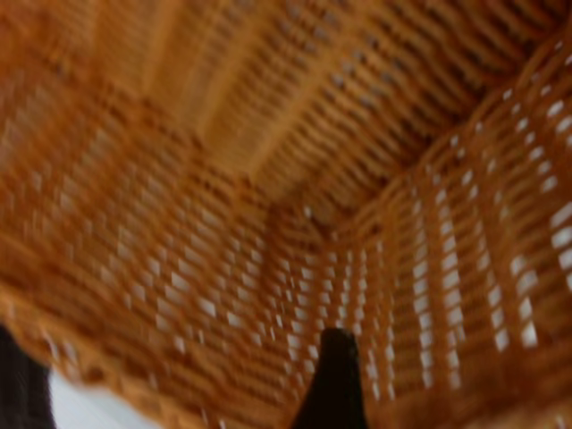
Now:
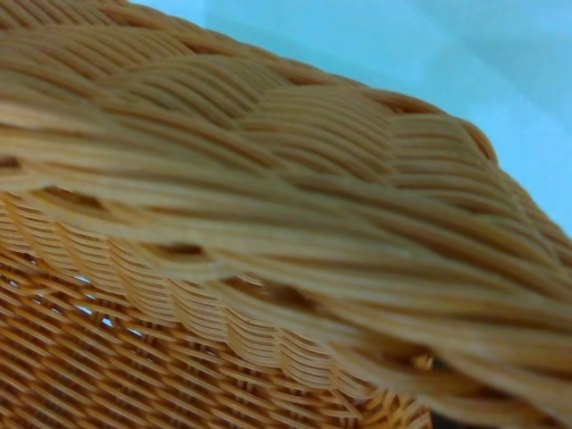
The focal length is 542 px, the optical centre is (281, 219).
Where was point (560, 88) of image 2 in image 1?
out of view
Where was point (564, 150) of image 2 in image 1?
out of view
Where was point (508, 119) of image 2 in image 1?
out of view
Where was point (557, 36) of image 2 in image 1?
out of view
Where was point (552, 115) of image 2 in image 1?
out of view
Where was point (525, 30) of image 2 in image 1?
out of view
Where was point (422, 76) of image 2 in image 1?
out of view
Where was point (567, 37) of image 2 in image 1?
out of view
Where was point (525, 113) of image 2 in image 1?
out of view
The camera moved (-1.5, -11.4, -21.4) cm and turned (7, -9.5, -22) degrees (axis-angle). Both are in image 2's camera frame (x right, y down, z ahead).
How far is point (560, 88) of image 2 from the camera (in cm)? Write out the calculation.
Match in image 1: out of view, so can't triangulate
Depth by eye ≈ 25.3 cm
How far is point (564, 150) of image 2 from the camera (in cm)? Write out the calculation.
Match in image 1: out of view, so can't triangulate
Depth by eye ≈ 26.2 cm
